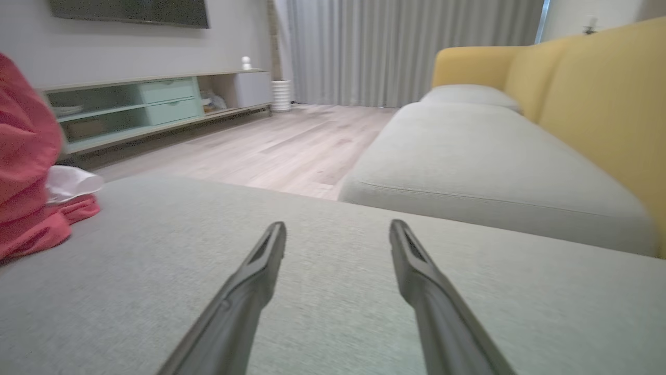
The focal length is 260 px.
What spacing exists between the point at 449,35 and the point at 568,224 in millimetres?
3258

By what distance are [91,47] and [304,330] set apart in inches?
99.02

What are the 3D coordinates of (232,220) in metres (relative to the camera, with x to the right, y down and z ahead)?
(-0.121, 0.015, 0.306)

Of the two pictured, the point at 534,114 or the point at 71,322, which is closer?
the point at 71,322

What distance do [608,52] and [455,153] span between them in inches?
25.67

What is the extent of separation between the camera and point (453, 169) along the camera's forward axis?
50.5cm

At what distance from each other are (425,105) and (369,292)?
1165 mm

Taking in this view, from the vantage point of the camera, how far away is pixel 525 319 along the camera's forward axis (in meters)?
0.176

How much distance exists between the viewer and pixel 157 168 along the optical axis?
1585 millimetres

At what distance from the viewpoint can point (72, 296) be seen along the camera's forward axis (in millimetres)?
206

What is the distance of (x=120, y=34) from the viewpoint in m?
1.797

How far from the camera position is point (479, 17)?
8.717ft

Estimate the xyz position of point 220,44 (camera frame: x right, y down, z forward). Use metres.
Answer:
(-1.144, -1.675, 2.565)

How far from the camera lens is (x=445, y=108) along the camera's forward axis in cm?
106.6

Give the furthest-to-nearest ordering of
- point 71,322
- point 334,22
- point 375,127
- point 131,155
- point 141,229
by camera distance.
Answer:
point 334,22 → point 375,127 → point 131,155 → point 141,229 → point 71,322

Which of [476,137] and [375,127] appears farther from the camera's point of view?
[375,127]

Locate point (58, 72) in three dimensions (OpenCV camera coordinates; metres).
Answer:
(-1.763, -0.872, 1.537)

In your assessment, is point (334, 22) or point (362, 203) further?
point (334, 22)

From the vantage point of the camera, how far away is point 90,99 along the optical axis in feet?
5.382

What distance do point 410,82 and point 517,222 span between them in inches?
128.43

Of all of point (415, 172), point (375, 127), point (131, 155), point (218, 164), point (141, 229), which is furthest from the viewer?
point (375, 127)

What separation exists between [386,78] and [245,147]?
7.394 ft

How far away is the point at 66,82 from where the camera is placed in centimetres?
158.5
